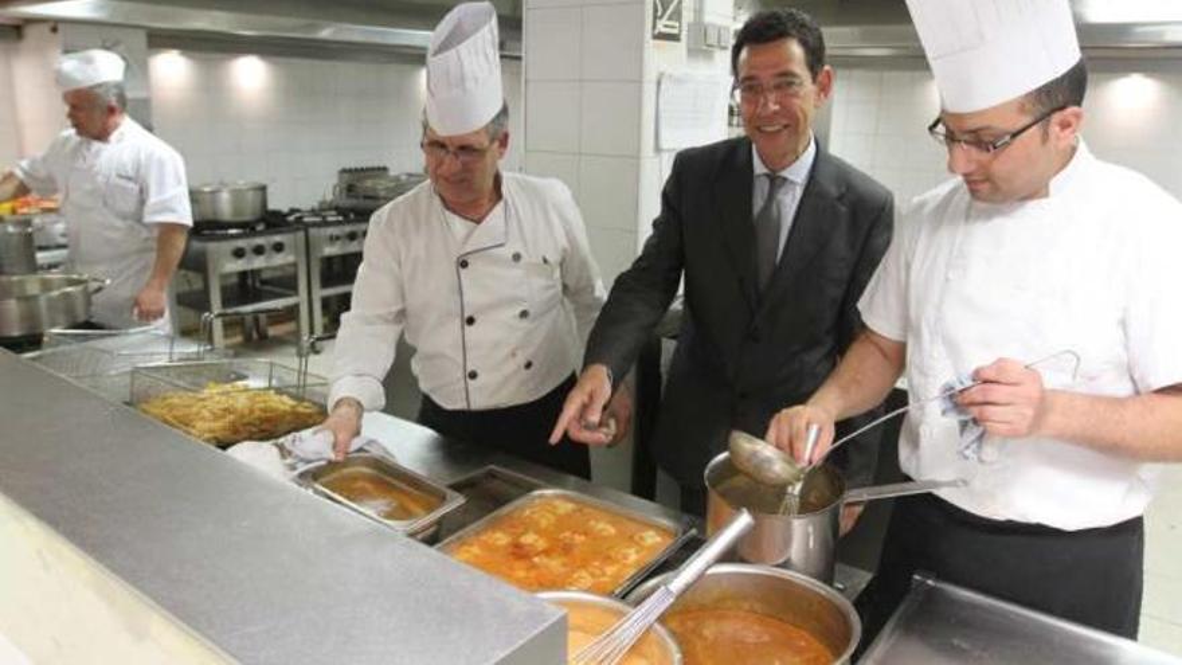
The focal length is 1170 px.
Q: What distance is the black trousers at pixel (1010, 564) from the camera at?
Options: 81 cm | 162 cm | 41 cm
A: 162 cm
Q: Measure the black-framed glasses at pixel (981, 144) to the metal ladle at pixel (794, 473), straight line.
Options: 24 cm | 12 cm | 50 cm
A: 50 cm
Q: From where this photo was taken, how far away is the stainless steel pot at pixel (799, 528)?
Options: 147 cm | 258 cm
A: 147 cm
Q: In this photo, does the black-framed glasses at pixel (981, 144) lie less than 70 cm from the point the shot was taken from?
Options: Yes | No
A: No
